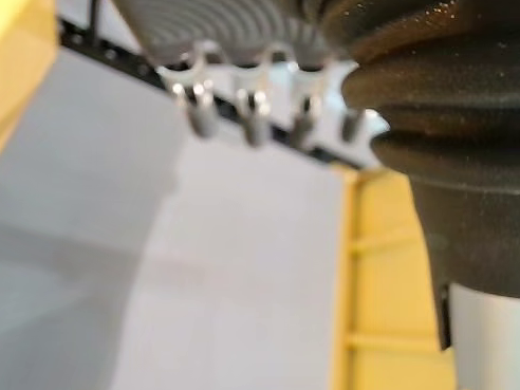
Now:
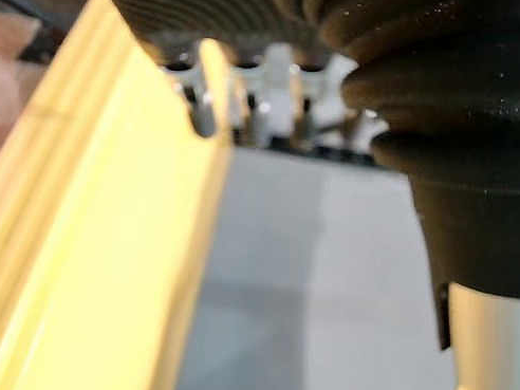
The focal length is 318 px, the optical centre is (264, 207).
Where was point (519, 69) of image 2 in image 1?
on the gripper
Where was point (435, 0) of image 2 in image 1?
on the gripper
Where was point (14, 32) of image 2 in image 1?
out of view
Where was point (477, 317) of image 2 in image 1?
on the gripper
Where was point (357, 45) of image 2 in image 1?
on the gripper
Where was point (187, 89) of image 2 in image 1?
on the gripper
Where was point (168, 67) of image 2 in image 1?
on the gripper
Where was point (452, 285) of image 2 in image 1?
on the gripper
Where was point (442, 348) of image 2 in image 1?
on the gripper
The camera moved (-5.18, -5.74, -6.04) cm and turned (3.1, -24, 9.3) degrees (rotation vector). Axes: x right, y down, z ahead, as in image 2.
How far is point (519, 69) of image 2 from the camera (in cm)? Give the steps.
In image 1: it moves with the camera, so can't triangulate
Depth by eye ≈ 4.4 cm
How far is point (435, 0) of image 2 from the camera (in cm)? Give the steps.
In image 1: it moves with the camera, so can't triangulate
Depth by eye ≈ 4.7 cm
